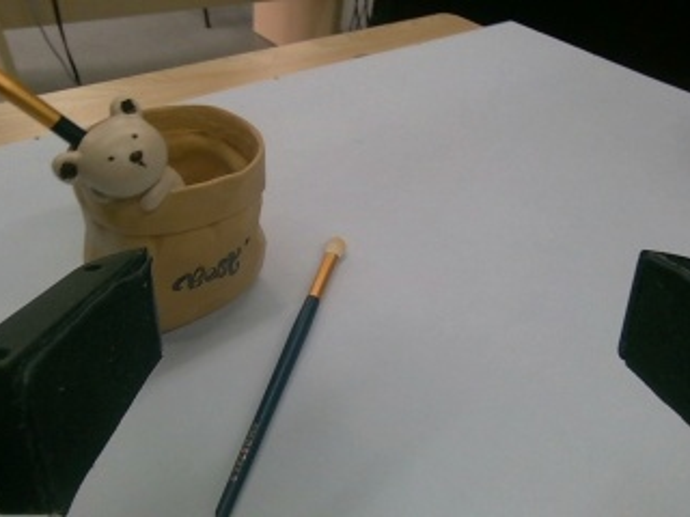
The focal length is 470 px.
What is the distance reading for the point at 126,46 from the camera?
1.99m

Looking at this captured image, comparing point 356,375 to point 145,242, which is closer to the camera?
point 145,242

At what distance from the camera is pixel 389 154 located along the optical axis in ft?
1.17

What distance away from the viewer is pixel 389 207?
30.9cm

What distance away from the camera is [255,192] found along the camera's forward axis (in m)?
0.20

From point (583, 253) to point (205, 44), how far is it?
218.2 centimetres

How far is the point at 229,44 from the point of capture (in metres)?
2.13

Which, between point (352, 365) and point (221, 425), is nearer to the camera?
point (221, 425)

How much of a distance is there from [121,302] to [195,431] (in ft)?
0.42

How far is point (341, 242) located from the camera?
269 millimetres

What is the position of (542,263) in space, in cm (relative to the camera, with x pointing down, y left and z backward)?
(0.3, -12.2, -28.9)

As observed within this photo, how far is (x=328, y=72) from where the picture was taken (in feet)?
1.46

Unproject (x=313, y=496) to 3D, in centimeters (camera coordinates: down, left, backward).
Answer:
(9.0, 1.2, -17.6)

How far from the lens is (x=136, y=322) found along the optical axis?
0.08 meters

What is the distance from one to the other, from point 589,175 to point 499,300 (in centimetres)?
17.9

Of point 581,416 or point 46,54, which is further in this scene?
point 46,54

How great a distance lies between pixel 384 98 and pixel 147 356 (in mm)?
380

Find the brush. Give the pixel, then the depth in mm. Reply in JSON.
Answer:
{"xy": [283, 378], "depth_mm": 205}
